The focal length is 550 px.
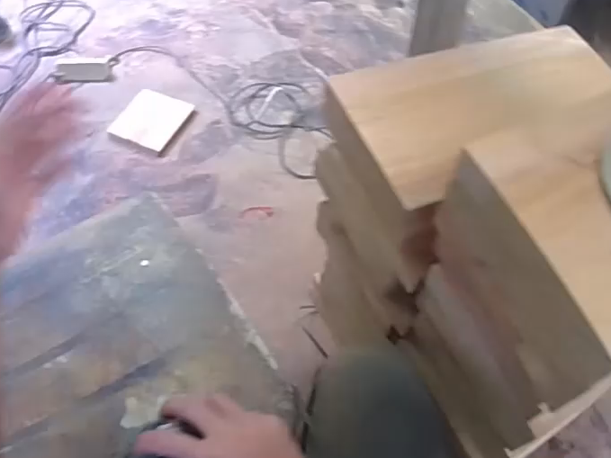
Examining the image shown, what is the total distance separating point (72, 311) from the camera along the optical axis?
70.0cm

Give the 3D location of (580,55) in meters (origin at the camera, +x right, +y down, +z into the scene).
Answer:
(0.379, -0.227, 0.658)

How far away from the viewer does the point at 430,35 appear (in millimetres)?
715

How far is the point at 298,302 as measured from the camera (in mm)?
1135

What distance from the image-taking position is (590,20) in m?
1.804

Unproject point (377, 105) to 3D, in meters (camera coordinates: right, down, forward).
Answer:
(0.079, -0.133, 0.586)

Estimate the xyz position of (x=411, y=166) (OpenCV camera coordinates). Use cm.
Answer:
(10.5, -6.1, 53.7)

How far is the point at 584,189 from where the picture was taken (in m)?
0.374

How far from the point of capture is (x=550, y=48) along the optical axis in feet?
2.157

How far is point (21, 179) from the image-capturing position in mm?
408

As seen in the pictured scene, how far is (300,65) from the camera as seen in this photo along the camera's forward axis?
1.543 metres

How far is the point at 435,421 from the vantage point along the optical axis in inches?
23.02

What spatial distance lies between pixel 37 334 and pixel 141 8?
140.7 cm
